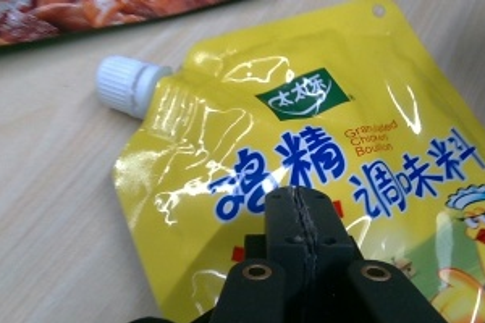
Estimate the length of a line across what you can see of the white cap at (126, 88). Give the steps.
True size ≈ 2.0 cm
Edge pixels: (118, 109), (138, 59)
Size in the image = √((138 − 118)² + (109 − 59)²) = 54 px
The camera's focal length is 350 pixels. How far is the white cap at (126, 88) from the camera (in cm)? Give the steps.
Depth = focal length × true size ÷ size in the image = 350 × 2.0 ÷ 54 = 13.0 cm
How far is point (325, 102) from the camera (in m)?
0.130
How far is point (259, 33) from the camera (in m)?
0.147
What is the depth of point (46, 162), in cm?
12.6
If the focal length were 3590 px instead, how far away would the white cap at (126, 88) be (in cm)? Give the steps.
Depth = focal length × true size ÷ size in the image = 3590 × 2.0 ÷ 54 = 133.0 cm
